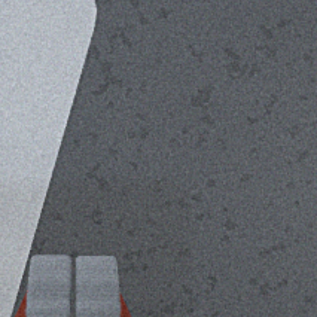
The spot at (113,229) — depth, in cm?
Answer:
From the viewpoint of this photo, the spot at (113,229) is 15.0 cm away.
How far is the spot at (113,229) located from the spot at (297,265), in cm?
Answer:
Measured in 3D, the distance from the spot at (113,229) to the spot at (297,265) is 5.2 cm.
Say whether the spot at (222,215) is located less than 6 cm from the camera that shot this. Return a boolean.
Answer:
false
